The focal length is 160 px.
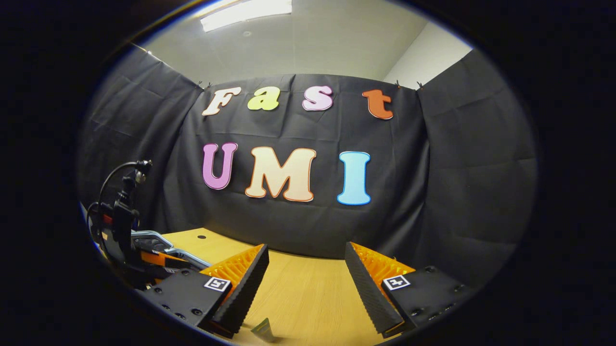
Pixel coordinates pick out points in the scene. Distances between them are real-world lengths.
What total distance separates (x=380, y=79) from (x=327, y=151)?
233.3 centimetres

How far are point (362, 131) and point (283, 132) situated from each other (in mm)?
461

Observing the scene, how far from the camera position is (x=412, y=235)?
0.719 m

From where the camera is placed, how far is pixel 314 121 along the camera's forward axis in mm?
853

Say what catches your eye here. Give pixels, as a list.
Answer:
- small greenish packet (262,329)

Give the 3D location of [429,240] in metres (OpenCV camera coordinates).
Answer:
(0.693, 0.412, 0.600)

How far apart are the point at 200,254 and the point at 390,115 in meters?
1.405

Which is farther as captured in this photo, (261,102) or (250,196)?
(261,102)

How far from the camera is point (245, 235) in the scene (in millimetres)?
780

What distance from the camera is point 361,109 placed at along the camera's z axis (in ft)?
2.772

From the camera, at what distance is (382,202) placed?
2.412ft

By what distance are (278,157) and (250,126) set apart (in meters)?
0.323

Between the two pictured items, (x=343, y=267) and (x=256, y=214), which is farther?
(x=256, y=214)

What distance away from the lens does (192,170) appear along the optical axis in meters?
0.851

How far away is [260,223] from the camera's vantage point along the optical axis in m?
0.777

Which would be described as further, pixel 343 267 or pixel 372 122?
pixel 372 122

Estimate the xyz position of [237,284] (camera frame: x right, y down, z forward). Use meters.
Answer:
(-0.048, 0.083, 0.071)

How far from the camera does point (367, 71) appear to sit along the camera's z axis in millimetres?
1780
